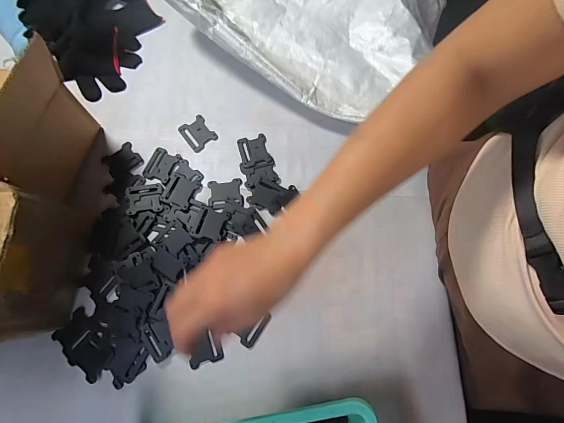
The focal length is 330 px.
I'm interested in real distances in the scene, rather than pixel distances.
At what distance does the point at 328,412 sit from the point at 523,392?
26.6 centimetres

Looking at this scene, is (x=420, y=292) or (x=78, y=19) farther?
(x=78, y=19)

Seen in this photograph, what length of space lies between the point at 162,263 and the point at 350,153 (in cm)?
30.3

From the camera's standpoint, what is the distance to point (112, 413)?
1.322ft

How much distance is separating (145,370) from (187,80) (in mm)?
438

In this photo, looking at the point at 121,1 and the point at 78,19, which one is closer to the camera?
the point at 78,19

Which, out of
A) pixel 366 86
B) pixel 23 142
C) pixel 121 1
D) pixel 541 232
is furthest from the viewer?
pixel 121 1

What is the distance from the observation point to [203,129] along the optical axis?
51.3 centimetres

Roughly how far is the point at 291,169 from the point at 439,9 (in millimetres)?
445

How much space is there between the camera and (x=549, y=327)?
28.0cm

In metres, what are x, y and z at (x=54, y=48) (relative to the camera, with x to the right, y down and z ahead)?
(-0.374, -0.268, 0.538)

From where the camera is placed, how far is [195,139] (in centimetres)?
51.0

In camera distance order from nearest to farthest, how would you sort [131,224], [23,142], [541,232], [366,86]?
[541,232], [23,142], [131,224], [366,86]

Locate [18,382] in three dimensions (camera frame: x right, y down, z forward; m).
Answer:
(-0.329, 0.214, 0.409)

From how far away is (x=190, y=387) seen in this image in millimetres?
413

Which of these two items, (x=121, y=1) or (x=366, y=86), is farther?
(x=121, y=1)

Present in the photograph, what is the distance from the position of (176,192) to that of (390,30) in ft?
1.372

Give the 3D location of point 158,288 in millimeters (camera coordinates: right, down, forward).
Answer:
(-163, 103, 435)

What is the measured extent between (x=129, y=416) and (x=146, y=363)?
2.41 inches

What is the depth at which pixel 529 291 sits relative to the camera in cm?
28.8

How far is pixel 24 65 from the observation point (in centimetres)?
36.2

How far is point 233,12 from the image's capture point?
53.8 cm

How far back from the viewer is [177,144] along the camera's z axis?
508mm
